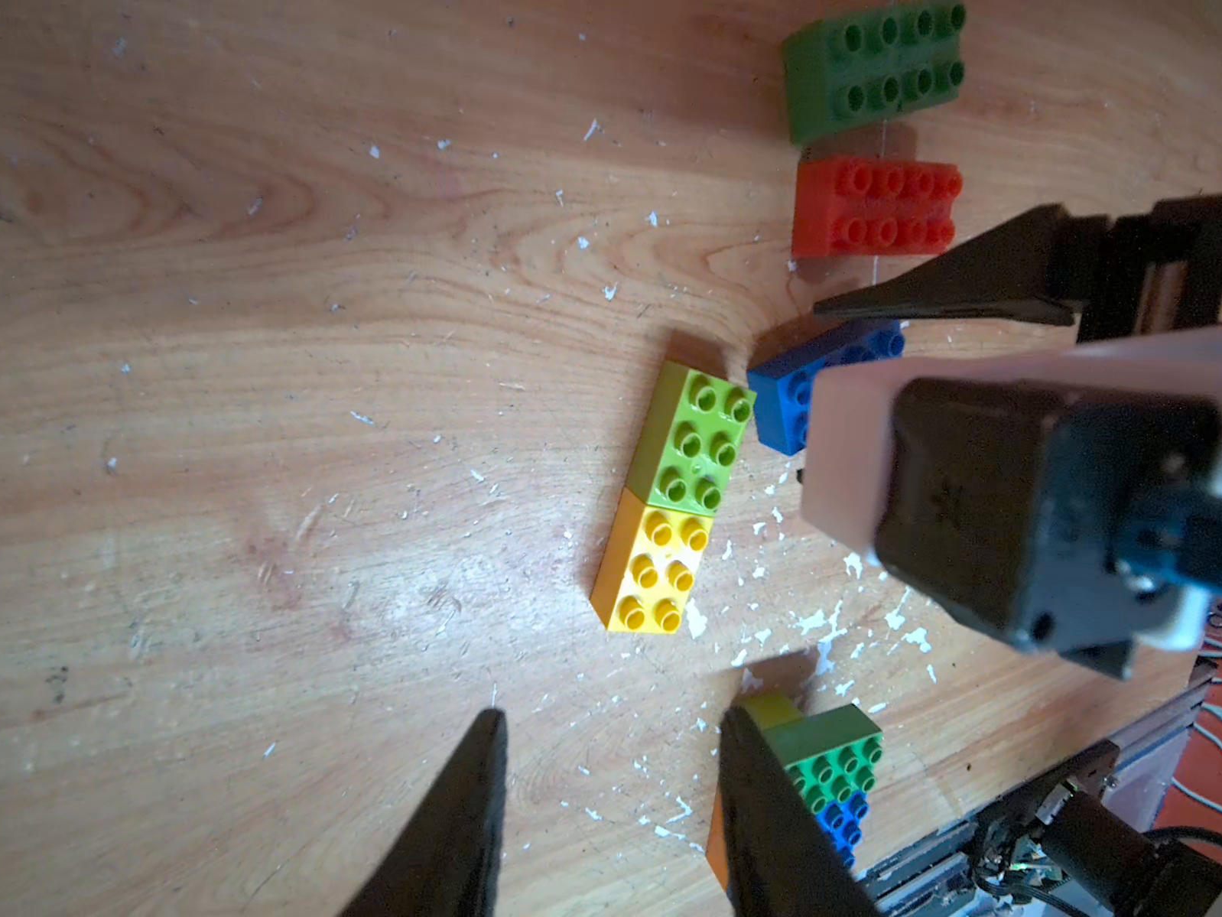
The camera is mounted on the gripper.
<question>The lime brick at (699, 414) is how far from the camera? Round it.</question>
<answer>7 inches</answer>
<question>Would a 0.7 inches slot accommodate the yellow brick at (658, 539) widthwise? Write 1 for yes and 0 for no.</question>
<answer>0</answer>
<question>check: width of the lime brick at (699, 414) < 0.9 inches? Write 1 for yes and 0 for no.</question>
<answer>0</answer>
